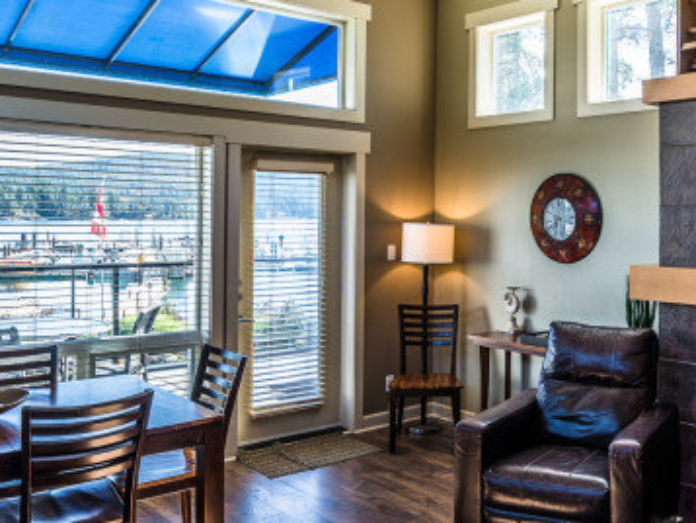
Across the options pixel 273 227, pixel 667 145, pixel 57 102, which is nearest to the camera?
pixel 667 145

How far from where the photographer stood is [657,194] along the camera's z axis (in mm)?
4417

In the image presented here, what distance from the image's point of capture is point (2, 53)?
4570 millimetres

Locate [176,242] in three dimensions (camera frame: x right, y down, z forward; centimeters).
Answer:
(-102, -13, 513)

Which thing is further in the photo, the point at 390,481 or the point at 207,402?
the point at 390,481

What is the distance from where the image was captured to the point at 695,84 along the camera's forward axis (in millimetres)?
3709

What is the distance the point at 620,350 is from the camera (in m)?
3.84

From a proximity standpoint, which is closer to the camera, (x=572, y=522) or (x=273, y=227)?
(x=572, y=522)

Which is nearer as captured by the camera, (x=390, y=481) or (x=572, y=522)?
(x=572, y=522)

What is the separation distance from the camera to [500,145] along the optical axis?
5527mm

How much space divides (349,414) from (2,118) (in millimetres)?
2913

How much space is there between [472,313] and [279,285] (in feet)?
4.63

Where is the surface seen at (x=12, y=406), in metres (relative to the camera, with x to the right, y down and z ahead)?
(-1.28, 0.56, 3.45)

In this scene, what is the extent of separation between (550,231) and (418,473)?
177cm

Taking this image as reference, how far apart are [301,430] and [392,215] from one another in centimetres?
166

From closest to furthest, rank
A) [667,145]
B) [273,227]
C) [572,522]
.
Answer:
[572,522] → [667,145] → [273,227]

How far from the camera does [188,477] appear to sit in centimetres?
348

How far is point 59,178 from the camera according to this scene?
15.5 ft

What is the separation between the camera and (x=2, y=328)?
4.63m

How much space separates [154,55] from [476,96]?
7.30ft

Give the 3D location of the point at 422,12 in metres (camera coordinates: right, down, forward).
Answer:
(0.58, -1.94, 6.00)

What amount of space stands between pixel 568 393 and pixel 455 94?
281cm

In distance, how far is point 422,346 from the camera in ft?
19.3
